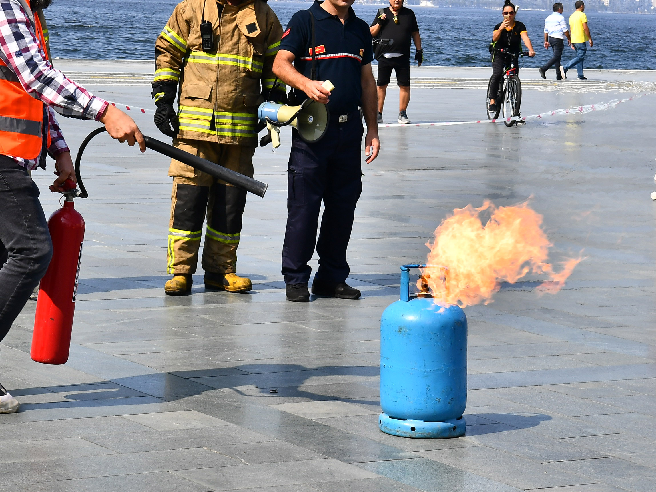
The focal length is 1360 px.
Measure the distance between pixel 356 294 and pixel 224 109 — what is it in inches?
55.0

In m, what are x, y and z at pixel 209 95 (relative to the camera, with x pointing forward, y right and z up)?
(8.25, -0.73, 0.91)

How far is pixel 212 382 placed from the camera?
6142 mm

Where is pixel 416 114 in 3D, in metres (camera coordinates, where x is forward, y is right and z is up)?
(23.23, 1.51, 2.25)

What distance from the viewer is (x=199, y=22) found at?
27.1 ft

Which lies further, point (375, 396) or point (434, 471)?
point (375, 396)

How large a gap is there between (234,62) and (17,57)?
3.05 m

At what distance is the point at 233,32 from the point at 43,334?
123 inches

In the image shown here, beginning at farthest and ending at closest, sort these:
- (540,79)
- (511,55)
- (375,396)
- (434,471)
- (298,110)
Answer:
(540,79) → (511,55) → (298,110) → (375,396) → (434,471)

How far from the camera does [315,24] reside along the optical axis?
8.23 metres

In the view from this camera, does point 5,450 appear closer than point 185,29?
Yes

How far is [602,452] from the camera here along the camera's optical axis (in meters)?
5.23

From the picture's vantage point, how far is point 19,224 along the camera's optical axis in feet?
17.8

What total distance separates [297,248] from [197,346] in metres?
1.51

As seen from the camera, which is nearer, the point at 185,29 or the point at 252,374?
the point at 252,374

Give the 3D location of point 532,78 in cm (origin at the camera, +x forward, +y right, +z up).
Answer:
(3456, 521, 427)

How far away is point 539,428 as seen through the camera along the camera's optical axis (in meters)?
5.55

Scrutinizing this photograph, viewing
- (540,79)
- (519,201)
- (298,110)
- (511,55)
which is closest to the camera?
(298,110)

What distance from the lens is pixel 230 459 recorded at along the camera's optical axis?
4976 millimetres

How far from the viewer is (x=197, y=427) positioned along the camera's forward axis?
5.39 m

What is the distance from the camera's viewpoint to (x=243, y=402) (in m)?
5.83

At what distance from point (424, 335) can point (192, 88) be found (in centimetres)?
343

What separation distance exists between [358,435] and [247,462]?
0.60 metres
